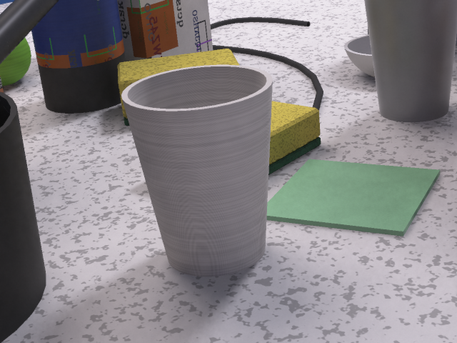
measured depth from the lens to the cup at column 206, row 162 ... 404 mm
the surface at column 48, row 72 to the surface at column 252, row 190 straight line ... 348 mm
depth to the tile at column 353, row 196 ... 503 mm
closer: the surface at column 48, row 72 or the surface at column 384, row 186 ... the surface at column 384, row 186
